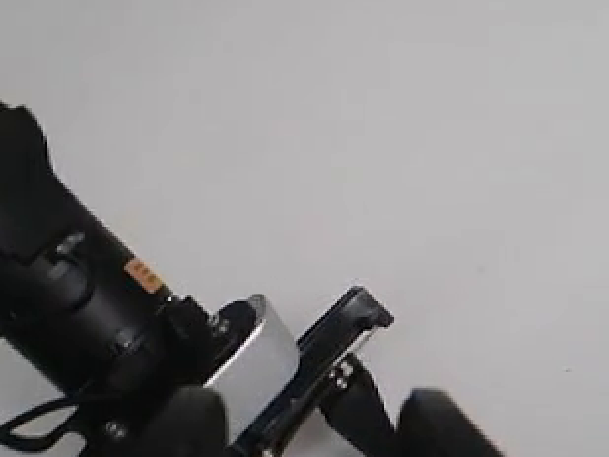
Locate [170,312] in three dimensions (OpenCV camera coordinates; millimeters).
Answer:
(-51, 32, 366)

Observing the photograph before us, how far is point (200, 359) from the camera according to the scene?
31.5cm

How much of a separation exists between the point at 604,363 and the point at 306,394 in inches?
5.60

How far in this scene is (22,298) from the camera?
1.166ft

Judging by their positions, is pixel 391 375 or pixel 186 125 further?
pixel 186 125

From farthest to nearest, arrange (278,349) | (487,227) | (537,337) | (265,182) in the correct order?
(265,182)
(487,227)
(537,337)
(278,349)

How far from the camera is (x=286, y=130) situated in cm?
58.2

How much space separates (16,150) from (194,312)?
0.089 metres

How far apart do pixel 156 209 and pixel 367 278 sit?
154 millimetres

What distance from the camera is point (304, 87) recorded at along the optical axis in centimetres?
59.6

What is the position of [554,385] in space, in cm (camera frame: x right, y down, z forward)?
(11.1, 7.0, 43.2)

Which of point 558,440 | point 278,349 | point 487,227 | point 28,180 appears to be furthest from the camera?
point 487,227

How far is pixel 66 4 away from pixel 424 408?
0.691m

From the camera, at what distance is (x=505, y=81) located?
1.764 feet

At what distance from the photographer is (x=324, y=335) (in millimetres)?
380

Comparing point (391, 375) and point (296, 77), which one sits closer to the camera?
point (391, 375)

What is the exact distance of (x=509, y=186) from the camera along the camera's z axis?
1.635 ft

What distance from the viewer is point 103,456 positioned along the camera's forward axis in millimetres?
322

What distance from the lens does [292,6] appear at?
0.642 meters

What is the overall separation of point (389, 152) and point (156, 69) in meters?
0.201

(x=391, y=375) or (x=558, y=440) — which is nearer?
(x=558, y=440)

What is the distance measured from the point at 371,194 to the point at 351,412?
183 millimetres

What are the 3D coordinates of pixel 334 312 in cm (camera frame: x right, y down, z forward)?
(1.2, 3.4, 39.1)
